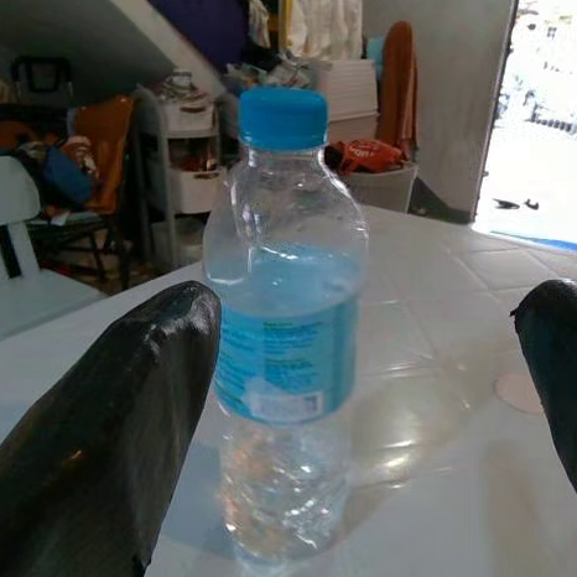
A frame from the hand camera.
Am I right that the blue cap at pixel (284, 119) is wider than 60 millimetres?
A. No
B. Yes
A
